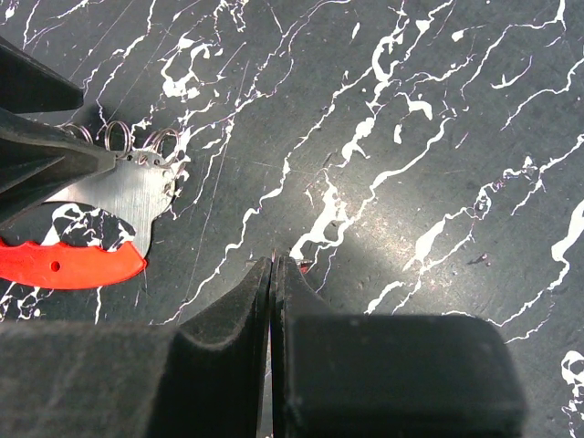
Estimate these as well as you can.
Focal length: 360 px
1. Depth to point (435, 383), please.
31 mm
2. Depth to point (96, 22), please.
237 mm
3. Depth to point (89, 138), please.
231 mm
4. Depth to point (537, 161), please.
199 mm
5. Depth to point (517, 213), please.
199 mm
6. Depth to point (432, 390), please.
30 mm
